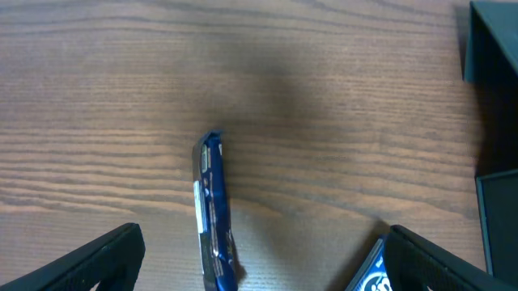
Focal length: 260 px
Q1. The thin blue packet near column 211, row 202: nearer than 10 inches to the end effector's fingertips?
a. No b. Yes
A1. b

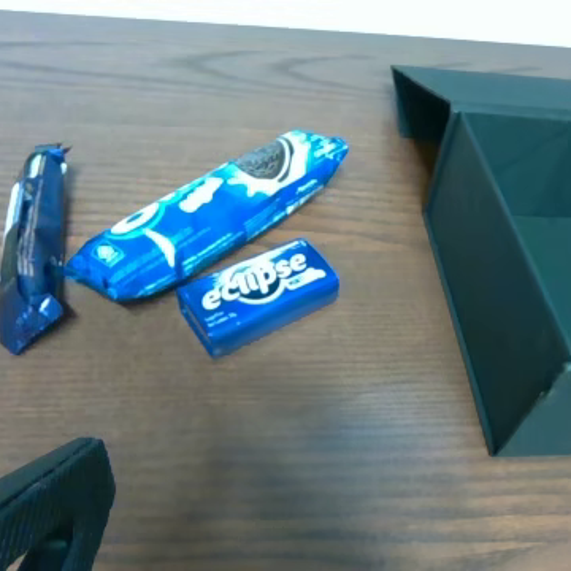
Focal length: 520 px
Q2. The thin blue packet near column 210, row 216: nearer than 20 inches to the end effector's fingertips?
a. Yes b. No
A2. a

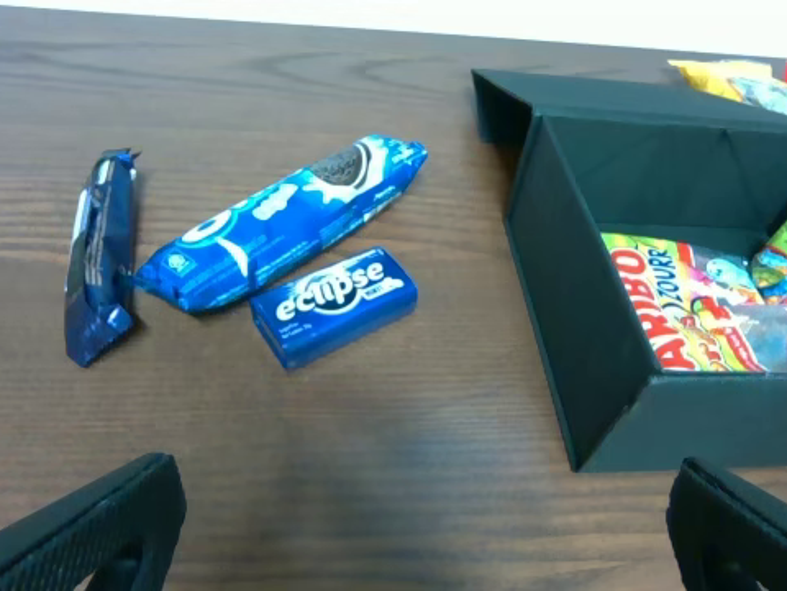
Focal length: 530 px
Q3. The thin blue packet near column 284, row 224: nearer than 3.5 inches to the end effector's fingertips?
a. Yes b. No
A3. b

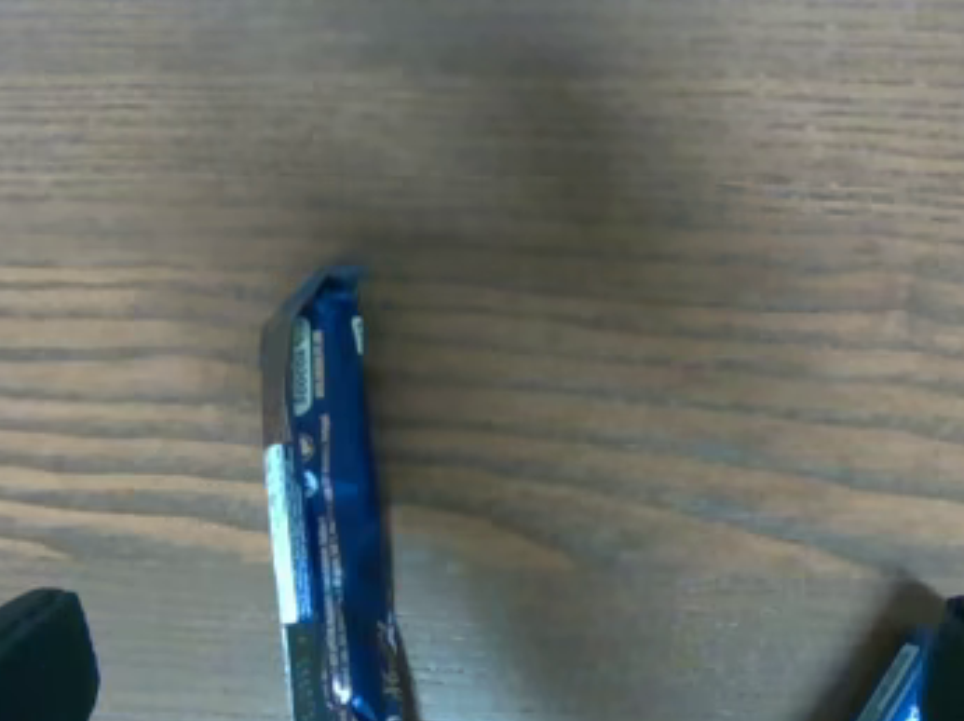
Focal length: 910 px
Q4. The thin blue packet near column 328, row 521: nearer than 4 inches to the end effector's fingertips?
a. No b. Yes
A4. a

